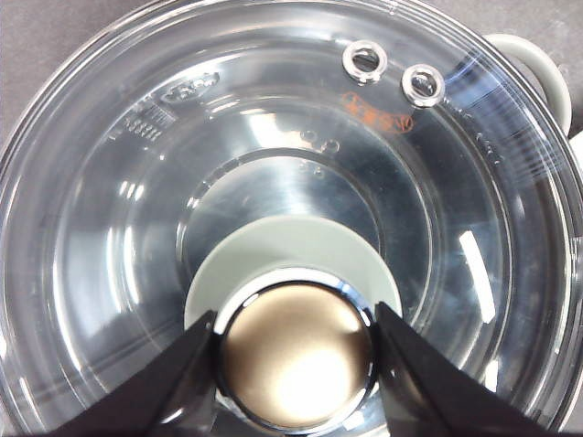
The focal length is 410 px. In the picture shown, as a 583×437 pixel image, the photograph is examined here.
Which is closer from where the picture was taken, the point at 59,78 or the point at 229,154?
the point at 59,78

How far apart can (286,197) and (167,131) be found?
91 millimetres

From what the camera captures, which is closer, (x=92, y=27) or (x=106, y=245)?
(x=106, y=245)

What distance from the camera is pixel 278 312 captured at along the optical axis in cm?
10.7

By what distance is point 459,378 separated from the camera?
3.27 inches

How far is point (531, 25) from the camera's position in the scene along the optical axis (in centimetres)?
30.9

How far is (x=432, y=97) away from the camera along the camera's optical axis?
173 millimetres

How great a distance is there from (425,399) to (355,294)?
0.03 metres

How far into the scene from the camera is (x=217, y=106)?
0.683ft

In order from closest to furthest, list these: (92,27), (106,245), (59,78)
(59,78)
(106,245)
(92,27)

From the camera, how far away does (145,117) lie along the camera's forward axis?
189 mm

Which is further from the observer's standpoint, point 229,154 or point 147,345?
point 229,154

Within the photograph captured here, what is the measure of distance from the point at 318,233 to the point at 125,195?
0.13 metres

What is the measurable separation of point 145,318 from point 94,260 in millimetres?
51

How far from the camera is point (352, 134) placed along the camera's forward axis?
24.9 cm

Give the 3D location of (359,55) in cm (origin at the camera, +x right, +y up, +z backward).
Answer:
(2.7, 6.4, -16.4)

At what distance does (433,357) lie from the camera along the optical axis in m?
0.09

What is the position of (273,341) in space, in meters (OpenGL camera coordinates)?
(-0.005, -0.031, -0.107)

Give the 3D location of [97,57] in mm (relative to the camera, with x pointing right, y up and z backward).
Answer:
(-72, 60, -157)

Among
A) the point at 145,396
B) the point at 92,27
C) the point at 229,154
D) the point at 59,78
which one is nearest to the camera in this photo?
the point at 145,396

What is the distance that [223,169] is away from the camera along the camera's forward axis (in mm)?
265

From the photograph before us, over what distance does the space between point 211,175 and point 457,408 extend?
21.4cm

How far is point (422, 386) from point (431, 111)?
0.14 metres
